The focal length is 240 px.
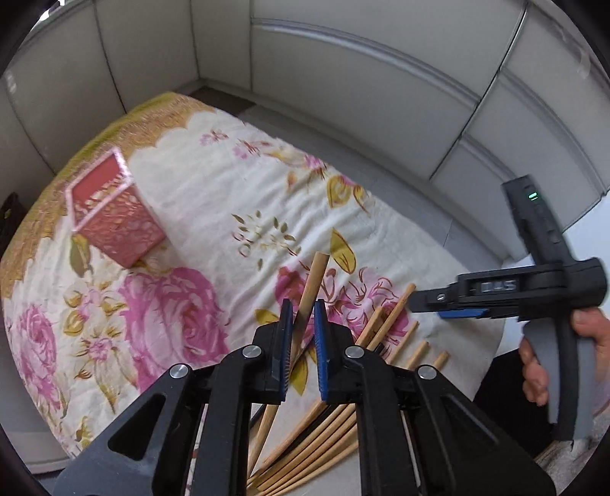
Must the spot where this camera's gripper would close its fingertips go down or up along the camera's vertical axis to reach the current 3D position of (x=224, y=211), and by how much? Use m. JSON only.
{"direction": "up", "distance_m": 0.079}

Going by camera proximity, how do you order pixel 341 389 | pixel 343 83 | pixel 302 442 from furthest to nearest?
pixel 343 83, pixel 302 442, pixel 341 389

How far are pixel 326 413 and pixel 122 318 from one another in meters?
0.24

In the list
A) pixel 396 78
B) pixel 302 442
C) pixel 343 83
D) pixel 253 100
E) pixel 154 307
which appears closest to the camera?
pixel 302 442

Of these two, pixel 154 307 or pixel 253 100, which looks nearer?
pixel 154 307

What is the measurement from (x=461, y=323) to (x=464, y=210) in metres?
0.54

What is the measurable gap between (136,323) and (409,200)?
0.77 metres

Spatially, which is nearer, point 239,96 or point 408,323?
point 408,323

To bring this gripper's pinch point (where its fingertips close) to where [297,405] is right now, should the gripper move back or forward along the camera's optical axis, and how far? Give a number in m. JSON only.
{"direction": "forward", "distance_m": 0.051}

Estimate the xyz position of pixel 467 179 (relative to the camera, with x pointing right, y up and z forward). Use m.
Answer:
(0.453, 0.196, 0.524)

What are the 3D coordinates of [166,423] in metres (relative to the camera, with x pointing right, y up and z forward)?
(-0.035, -0.044, 0.039)

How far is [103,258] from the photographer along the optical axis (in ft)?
0.72

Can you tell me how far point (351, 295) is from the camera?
23.2cm

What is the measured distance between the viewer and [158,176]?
278 mm

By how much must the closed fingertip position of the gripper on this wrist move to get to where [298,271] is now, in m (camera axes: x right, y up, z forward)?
(-0.006, 0.013, 0.108)

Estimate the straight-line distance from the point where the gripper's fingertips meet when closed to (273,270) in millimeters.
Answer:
112

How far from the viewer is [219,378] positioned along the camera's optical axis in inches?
2.42

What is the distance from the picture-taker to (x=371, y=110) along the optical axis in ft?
1.87

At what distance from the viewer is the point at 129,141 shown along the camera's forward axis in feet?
1.00

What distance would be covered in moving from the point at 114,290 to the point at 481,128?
756 millimetres

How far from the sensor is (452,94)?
38.2 centimetres

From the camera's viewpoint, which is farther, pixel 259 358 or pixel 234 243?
pixel 234 243

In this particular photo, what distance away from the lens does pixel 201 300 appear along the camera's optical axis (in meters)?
0.22

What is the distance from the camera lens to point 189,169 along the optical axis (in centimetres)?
28.7

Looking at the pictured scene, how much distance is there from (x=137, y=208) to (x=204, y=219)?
0.287 feet

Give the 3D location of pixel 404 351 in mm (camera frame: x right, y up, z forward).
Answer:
(101, -103, 209)

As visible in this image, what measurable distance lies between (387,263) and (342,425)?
177 mm
